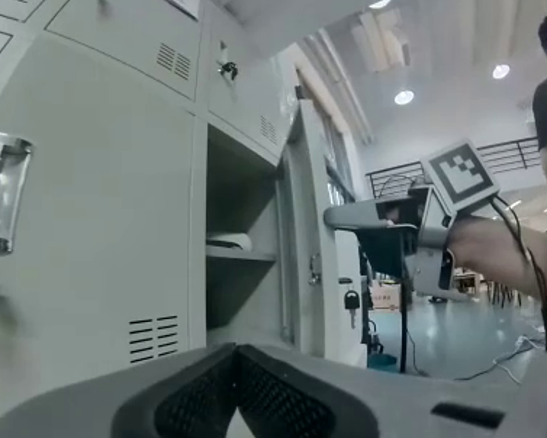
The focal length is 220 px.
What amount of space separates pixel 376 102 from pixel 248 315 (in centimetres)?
645.1

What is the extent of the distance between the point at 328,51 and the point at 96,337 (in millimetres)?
5170

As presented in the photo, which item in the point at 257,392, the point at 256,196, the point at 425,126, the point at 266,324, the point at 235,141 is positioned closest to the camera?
the point at 257,392

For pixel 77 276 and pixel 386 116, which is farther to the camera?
pixel 386 116

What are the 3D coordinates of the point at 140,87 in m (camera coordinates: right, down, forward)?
(-0.185, -0.197, 0.258)

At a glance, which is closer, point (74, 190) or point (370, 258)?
point (74, 190)

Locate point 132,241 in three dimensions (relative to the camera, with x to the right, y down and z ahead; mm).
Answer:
(-159, 24, 215)

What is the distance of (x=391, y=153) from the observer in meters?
5.804

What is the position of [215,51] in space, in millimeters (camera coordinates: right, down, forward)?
(-121, -397, 439)

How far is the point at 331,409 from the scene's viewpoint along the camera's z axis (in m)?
0.052

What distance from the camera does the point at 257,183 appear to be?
2.090ft

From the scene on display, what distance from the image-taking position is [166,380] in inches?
2.31

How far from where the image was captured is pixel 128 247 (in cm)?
21.0

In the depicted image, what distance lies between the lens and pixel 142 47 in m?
0.272

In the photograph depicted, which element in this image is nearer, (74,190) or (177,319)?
(74,190)

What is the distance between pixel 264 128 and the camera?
1.798 ft

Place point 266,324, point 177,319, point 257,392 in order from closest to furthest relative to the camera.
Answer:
point 257,392, point 177,319, point 266,324

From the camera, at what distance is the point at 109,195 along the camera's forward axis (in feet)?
0.662

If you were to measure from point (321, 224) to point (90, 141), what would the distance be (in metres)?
0.300

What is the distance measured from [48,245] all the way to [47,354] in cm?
10.4

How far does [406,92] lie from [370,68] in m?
1.330

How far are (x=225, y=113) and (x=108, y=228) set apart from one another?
329 millimetres

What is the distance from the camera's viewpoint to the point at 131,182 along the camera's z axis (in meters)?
0.228
